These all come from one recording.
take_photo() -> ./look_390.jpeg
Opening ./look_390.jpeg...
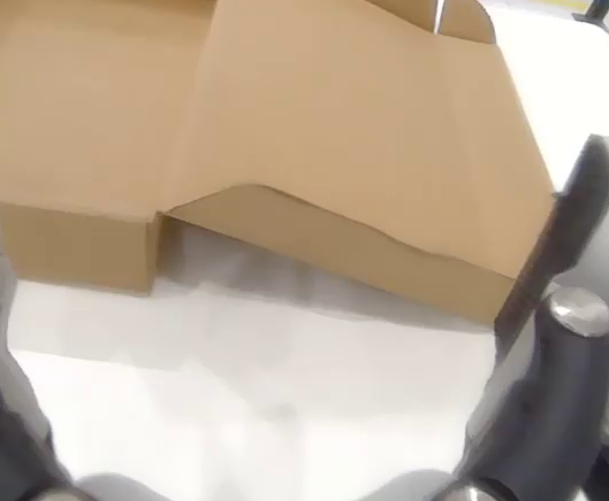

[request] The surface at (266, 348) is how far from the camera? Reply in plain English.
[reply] 30.0 cm.
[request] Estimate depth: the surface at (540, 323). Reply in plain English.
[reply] Roughly 8.3 cm from the viewpoint.
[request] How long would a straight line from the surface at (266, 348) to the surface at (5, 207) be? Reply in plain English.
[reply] ~14.6 cm
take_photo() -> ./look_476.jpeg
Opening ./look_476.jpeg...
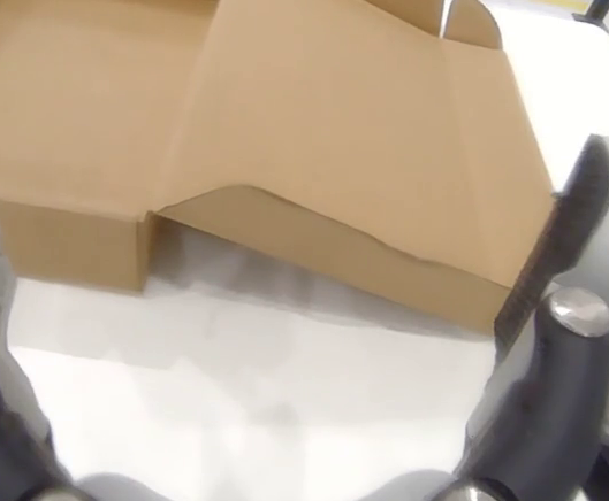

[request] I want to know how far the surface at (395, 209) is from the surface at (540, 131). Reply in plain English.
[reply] That's roughly 20.1 cm.
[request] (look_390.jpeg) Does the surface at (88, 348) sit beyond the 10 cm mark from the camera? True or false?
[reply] True
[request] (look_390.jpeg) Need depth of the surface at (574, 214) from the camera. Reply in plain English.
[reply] 9.4 cm or so.
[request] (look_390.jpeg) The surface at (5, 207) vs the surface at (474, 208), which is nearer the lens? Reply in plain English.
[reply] That would be the surface at (5, 207).
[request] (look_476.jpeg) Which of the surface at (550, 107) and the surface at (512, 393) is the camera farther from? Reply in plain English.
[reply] The surface at (550, 107), I'd say.
